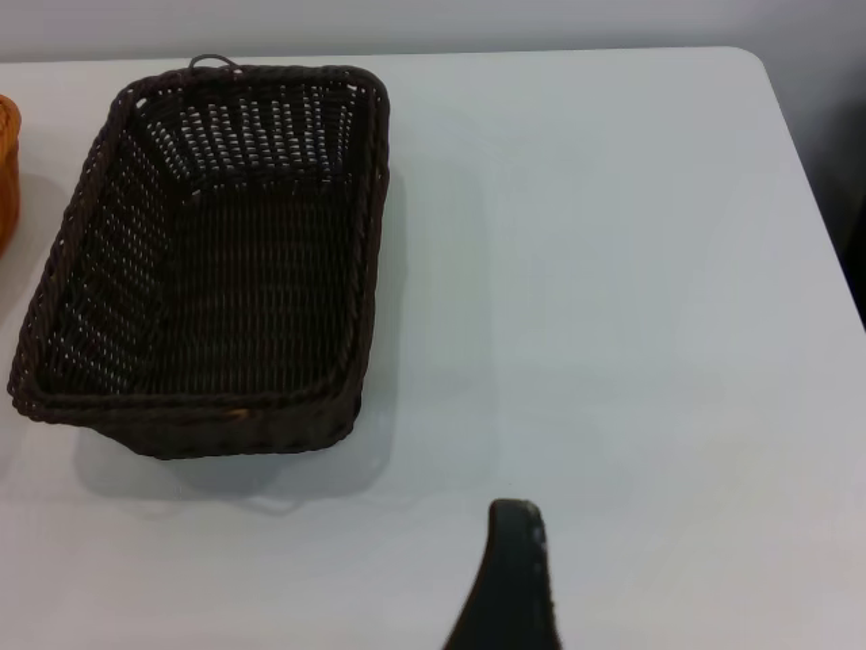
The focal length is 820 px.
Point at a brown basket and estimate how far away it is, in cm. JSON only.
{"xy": [199, 318], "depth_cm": 57.7}
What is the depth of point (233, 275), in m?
0.599
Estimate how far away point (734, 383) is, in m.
0.546
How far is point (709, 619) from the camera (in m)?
0.464
